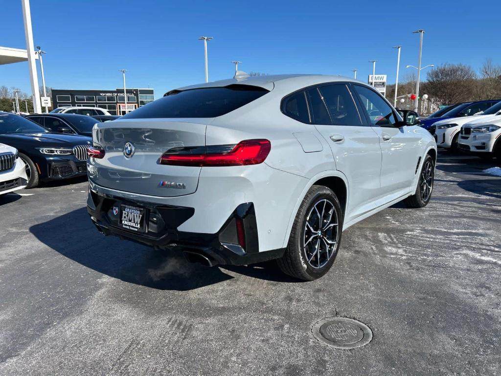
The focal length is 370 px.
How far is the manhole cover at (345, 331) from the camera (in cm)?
240.6
